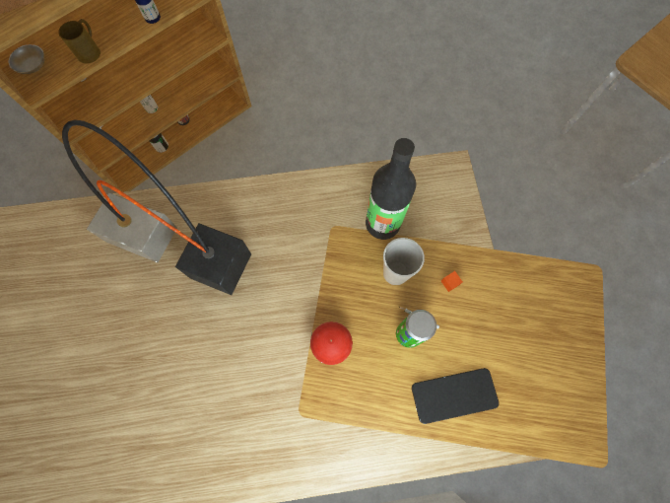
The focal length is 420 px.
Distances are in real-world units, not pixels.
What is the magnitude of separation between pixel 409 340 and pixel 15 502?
2.476 ft

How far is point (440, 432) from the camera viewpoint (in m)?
0.782

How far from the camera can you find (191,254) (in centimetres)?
79.7

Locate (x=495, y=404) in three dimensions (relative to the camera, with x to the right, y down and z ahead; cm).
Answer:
(30.2, 28.8, 78.9)

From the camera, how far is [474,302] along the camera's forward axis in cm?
85.8

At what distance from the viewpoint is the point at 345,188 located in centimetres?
94.0

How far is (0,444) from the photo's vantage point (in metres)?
0.782

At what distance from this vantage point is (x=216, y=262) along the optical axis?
792mm

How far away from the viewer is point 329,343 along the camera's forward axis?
0.761 m

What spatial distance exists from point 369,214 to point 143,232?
0.442 metres

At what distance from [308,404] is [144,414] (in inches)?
12.17

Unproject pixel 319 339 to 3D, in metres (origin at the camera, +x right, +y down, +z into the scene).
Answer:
(-0.027, 0.161, 0.768)

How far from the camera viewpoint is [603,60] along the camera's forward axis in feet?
7.163

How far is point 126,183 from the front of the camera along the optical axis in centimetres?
195.3

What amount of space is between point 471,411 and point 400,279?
0.280 meters

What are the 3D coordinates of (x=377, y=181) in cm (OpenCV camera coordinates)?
(7.3, -11.8, 71.9)

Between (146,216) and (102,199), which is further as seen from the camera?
(146,216)

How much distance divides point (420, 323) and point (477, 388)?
20.7 cm

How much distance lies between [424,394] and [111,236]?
0.671 metres
